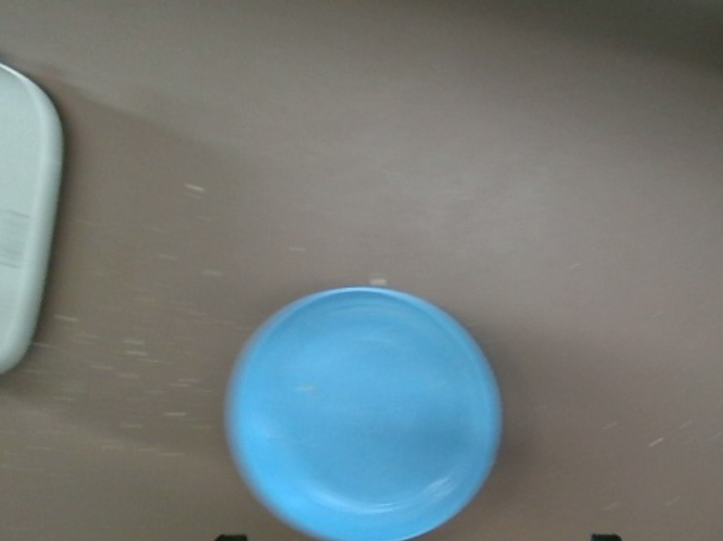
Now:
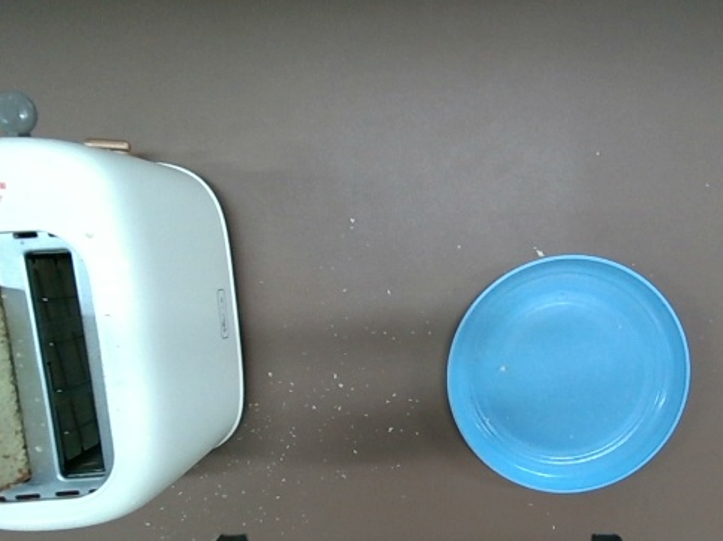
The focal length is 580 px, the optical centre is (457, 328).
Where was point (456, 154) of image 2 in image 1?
[322, 153]
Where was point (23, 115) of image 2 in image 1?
out of view
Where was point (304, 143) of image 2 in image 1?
[169, 94]
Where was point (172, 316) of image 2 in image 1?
out of view
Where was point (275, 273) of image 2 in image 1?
[102, 217]
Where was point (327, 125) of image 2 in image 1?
[197, 83]
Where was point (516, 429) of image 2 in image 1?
[304, 455]
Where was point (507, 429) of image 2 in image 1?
[294, 452]
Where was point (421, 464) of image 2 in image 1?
[199, 459]
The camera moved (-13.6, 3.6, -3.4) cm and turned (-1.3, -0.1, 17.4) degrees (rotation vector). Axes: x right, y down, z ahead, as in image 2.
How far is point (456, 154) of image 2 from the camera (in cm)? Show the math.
Same point in image 1: (322, 153)
Lens distortion: small
Without the rotation = (322, 153) rotated by (1.3, 0.1, -17.4) degrees = (274, 188)
Shift in x = 274 − 456 = -182 px
Pixels from centre = 274 − 457 = -183 px
Depth = (focal length × move right − pixels from centre × move ahead) / shift = (580 × (-13.6) − (-183) × (-3.4)) / (-182) = (-7888 − 622.2) / (-182) = -8510.2 / (-182) = 46.8 cm
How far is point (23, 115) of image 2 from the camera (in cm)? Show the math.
Same point in image 1: out of view, so can't triangulate
Depth ≈ 44.0 cm
